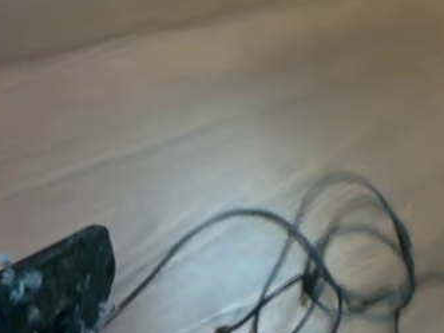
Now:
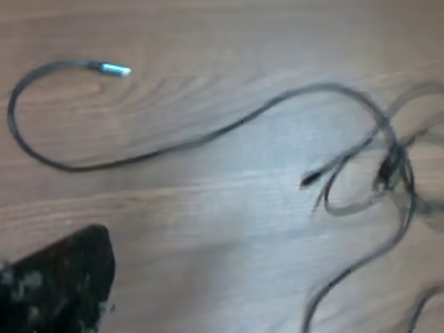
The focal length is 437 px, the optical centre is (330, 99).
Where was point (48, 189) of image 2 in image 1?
out of view
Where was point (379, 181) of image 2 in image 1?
[305, 297]
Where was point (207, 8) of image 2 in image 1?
[75, 172]
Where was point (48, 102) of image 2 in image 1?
out of view
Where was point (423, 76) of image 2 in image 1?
[321, 170]
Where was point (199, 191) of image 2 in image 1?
out of view
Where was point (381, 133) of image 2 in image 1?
[295, 243]
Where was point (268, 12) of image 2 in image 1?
[144, 156]
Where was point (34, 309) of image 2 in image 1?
on the gripper
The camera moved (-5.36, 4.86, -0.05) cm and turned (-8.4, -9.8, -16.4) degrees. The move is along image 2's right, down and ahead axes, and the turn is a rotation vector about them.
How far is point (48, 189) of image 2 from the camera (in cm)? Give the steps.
In image 1: out of view, so can't triangulate
Depth ≈ 44.7 cm
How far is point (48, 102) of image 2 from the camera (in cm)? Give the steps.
In image 1: out of view, so can't triangulate
Depth ≈ 46.8 cm
